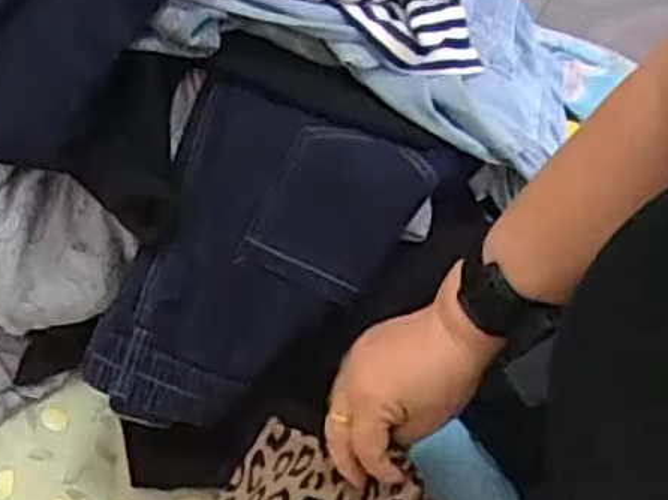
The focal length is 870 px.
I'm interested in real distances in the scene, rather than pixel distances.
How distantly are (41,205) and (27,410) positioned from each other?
191 millimetres

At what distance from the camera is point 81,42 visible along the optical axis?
60.0 cm

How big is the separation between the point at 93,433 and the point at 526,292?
0.42m

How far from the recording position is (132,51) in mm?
626

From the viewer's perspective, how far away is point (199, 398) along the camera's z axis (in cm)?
63.6

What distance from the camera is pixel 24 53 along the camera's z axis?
0.60 metres

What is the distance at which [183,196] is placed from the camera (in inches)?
24.88

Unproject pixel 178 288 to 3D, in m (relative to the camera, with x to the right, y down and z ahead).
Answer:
(-0.111, 0.026, 0.619)

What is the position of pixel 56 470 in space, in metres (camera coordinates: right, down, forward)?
(-0.233, 0.183, 0.735)

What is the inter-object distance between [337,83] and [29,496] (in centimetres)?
42.1

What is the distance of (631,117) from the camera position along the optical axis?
44.7cm

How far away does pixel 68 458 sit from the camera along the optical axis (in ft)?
2.42

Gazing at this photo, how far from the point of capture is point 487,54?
0.68 m

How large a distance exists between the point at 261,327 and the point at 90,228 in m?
0.17

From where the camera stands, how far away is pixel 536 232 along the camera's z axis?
495 mm

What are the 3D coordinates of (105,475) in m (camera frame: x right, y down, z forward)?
(-0.191, 0.186, 0.733)
